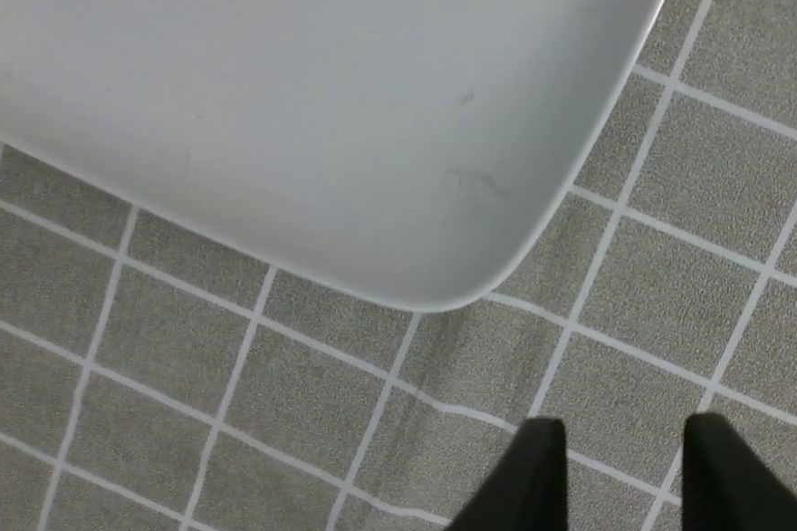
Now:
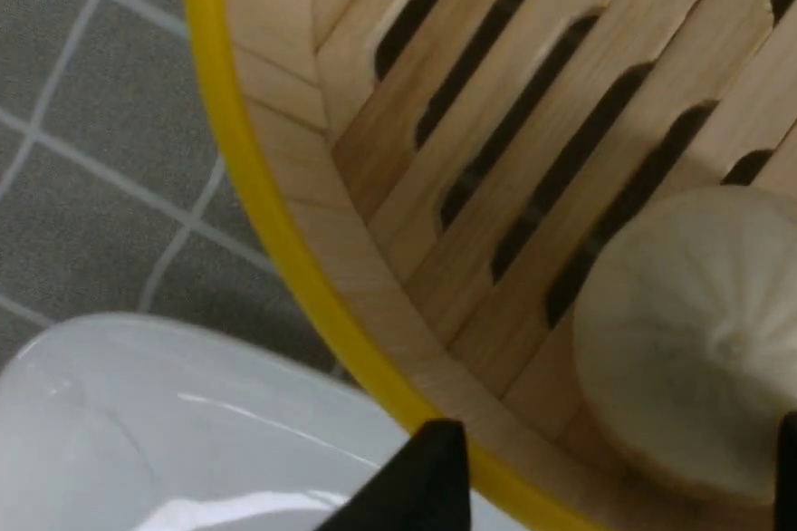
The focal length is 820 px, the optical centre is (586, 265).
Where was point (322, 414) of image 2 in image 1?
out of view
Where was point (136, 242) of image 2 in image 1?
out of view
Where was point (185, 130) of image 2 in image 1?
out of view
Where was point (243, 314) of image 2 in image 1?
out of view
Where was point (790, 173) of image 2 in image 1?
out of view
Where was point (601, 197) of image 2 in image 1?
out of view
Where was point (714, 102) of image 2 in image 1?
out of view
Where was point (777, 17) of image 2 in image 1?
out of view
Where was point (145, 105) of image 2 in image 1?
out of view
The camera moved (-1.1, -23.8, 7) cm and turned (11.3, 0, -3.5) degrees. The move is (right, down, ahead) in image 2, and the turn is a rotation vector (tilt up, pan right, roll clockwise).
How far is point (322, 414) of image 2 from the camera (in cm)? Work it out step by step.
Match in image 1: out of view, so can't triangulate
Estimated depth ≈ 17.5 cm
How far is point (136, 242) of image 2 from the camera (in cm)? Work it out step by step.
Match in image 1: out of view, so can't triangulate
Estimated depth ≈ 19.4 cm
